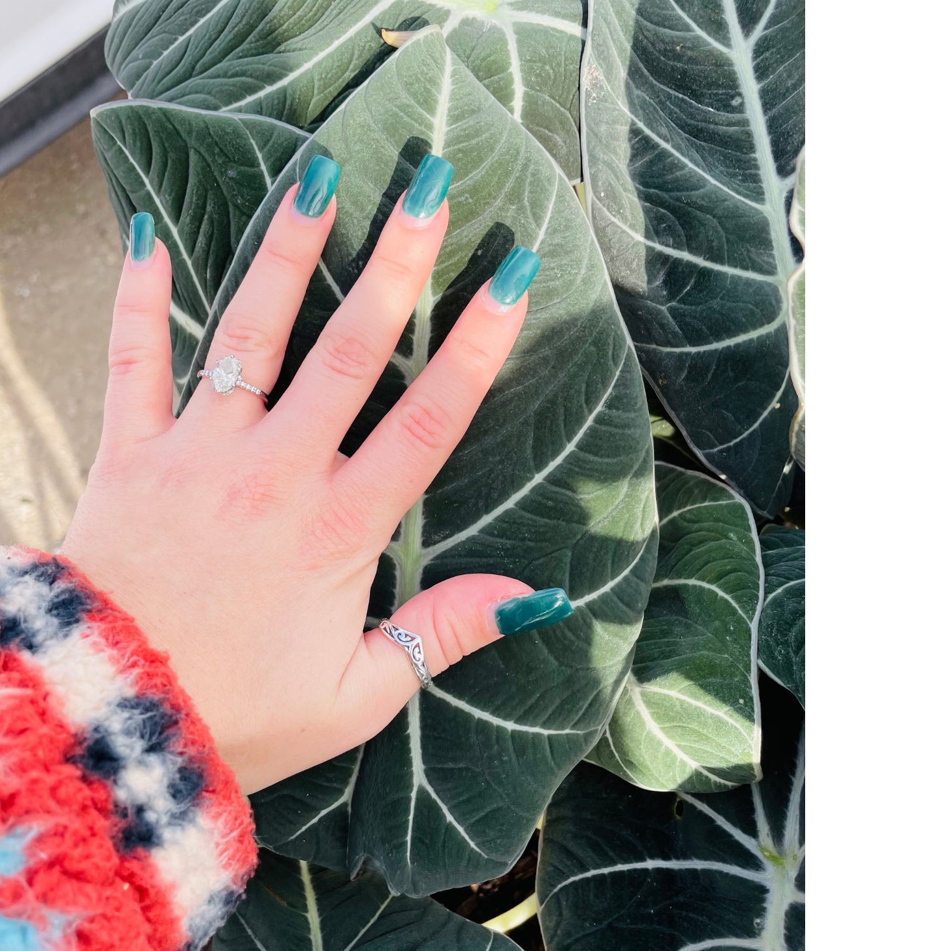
<question>How far does the camera sit from the heart-shaped leaf at pixel column 495, row 482?
1. 37.3 cm 2. 25.1 cm</question>
<answer>1</answer>
<question>Need depth of point column 229, row 369 from the camera.
1. 36.0 cm 2. 19.7 cm 3. 10.8 cm</question>
<answer>1</answer>
<question>From point column 632, row 67, how far is the heart-shaped leaf at pixel column 495, row 482?
1. 13.8 cm 2. 22.4 cm 3. 8.5 cm 4. 36.3 cm</question>
<answer>1</answer>
<question>Compute the depth of point column 194, row 259 in camera coordinates.
1. 71.6 cm 2. 126.8 cm 3. 40.4 cm 4. 224.7 cm</question>
<answer>3</answer>
<question>Is point column 632, row 67 less than 73 cm away from where the picture was taken?
1. Yes 2. No</question>
<answer>1</answer>
